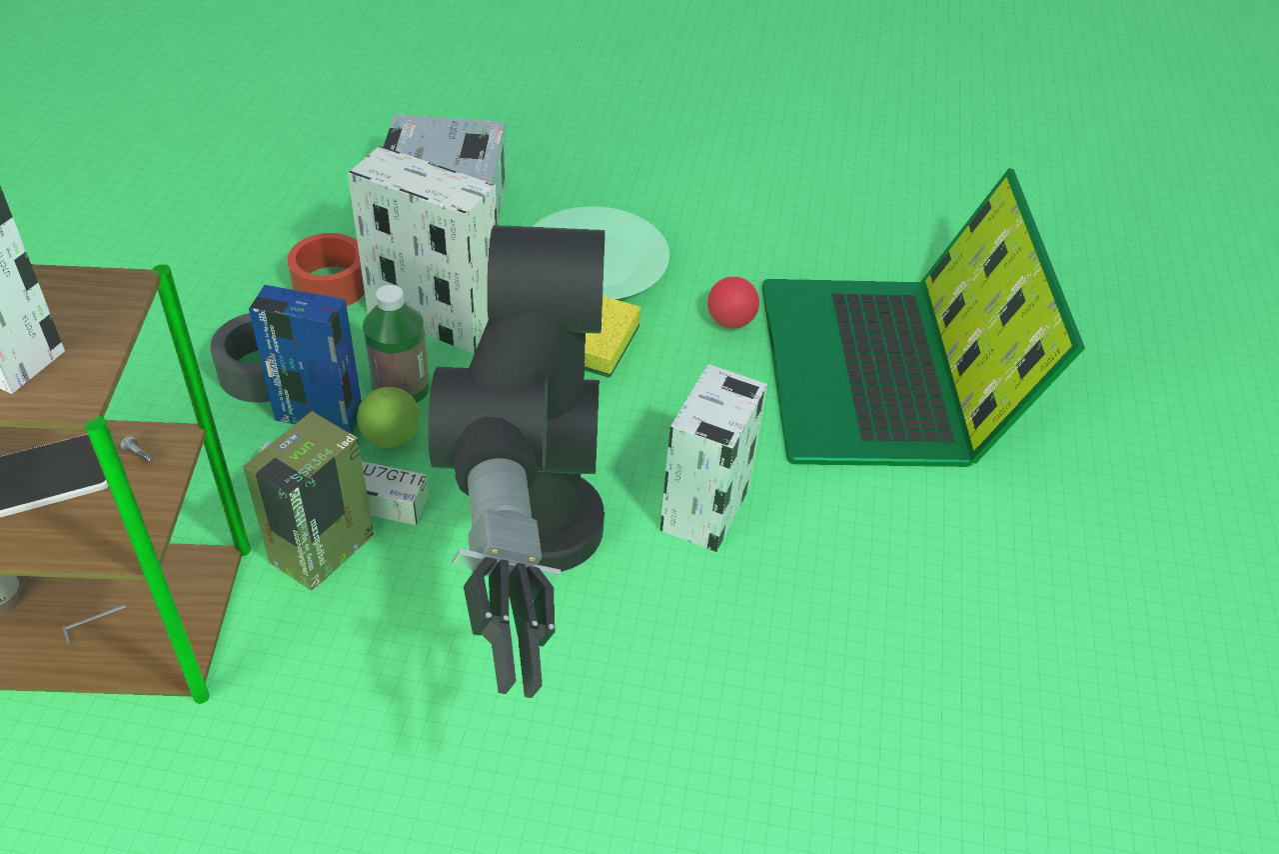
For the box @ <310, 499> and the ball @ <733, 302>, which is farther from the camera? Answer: ball
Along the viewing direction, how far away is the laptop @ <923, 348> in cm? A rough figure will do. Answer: 157
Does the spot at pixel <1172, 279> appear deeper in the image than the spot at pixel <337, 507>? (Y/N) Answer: Y.
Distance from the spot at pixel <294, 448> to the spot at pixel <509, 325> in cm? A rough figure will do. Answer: 27
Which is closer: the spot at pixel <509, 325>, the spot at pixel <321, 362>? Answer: spot at pixel <509, 325>
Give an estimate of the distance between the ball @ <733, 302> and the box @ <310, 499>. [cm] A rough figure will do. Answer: 60
